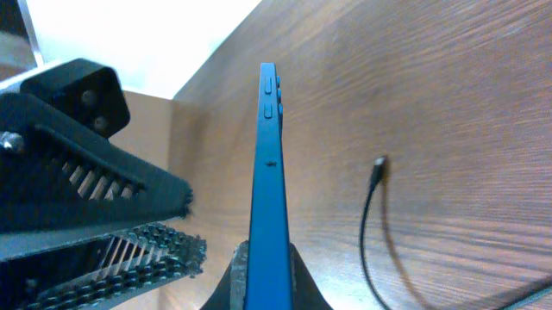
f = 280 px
Please determine how far apart the charger seen at column 376, row 176 and the point at column 192, row 49 are.
Answer: about 23 in
Find the depth of the charger seen at column 376, row 176.
Answer: about 11 in
Which is more close to camera, the point at column 192, row 49 or the point at column 348, row 23?
Answer: the point at column 348, row 23
is the camera less than 20 in away from the point at column 369, row 265
(Y/N)
Answer: Y
Need depth of the point at column 201, row 128 from the camera.
Answer: about 28 in
